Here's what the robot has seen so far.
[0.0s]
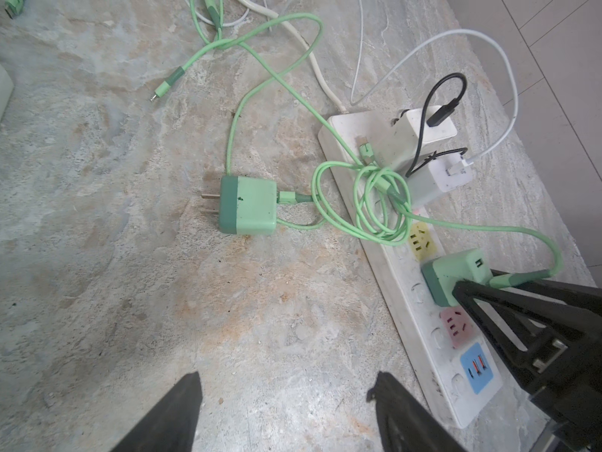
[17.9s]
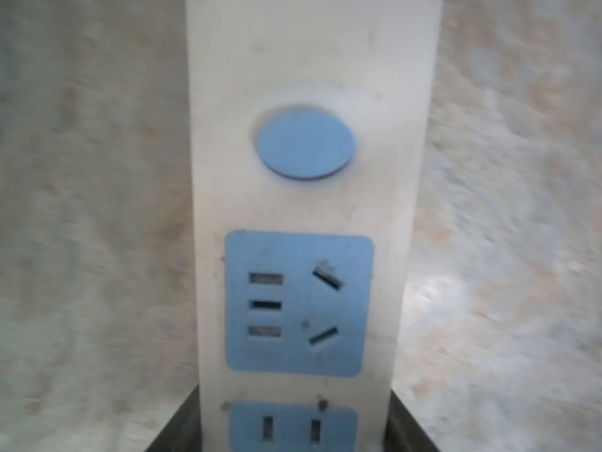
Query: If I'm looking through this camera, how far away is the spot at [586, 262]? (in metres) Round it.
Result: 0.10
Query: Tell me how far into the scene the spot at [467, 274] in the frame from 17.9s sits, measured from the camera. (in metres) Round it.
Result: 0.09
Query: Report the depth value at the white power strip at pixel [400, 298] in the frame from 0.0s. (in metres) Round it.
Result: 0.25
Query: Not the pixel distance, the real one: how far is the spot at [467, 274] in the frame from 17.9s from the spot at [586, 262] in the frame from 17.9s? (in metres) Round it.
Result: 0.04
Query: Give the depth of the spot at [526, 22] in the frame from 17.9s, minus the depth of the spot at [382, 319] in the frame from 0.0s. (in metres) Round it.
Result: -0.17
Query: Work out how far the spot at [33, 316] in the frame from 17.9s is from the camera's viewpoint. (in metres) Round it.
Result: 0.08
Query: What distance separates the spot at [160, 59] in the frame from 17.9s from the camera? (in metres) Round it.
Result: 0.07
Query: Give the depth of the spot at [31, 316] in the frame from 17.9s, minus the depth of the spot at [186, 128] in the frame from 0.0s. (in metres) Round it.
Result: -0.14
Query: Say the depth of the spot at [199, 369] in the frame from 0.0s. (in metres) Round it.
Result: 0.17
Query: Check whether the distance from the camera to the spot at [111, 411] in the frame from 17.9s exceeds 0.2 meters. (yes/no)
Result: no
